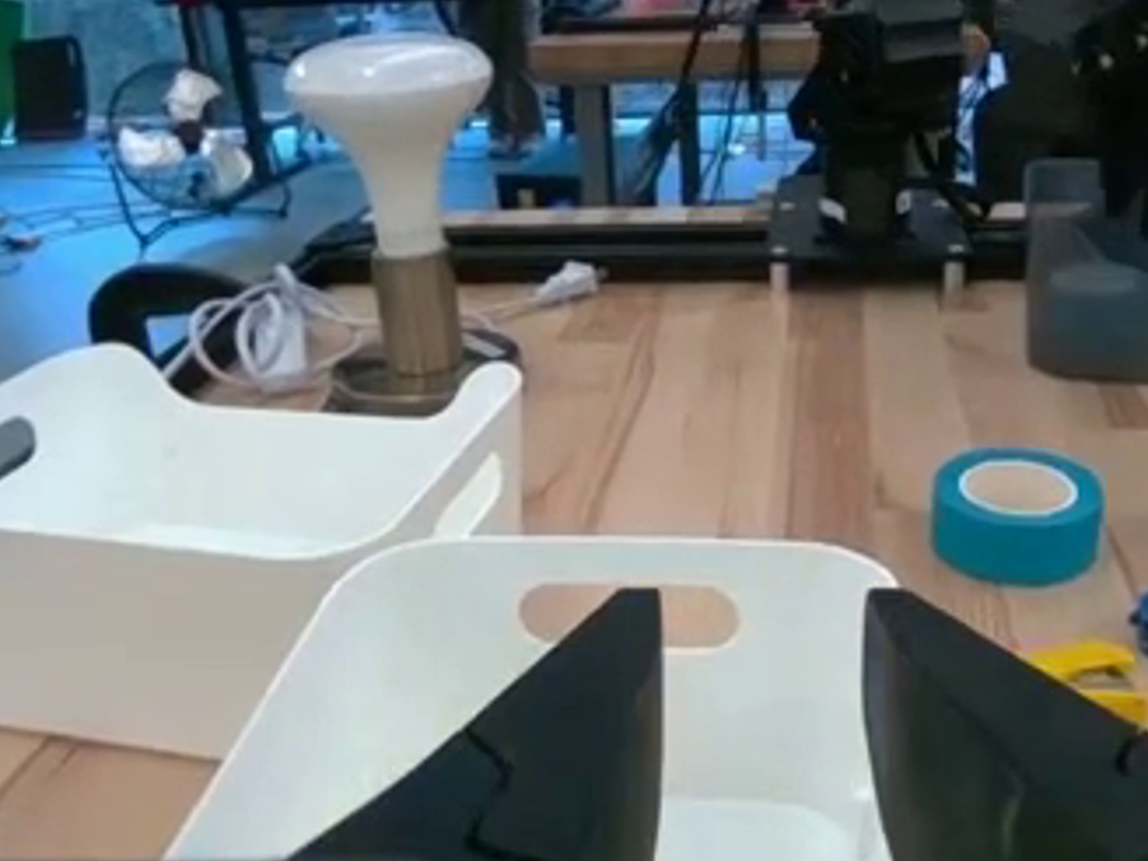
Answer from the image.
[request] If the centre marker had to be moved to sit on the roll seen at (1013, 495), should the marker go right or left?
1. left
2. right
[reply] 2. right
[request] If someone looks at this photo as it is, which side, left or right, should they search for the roll seen at (1013, 495)?
1. left
2. right
[reply] 2. right
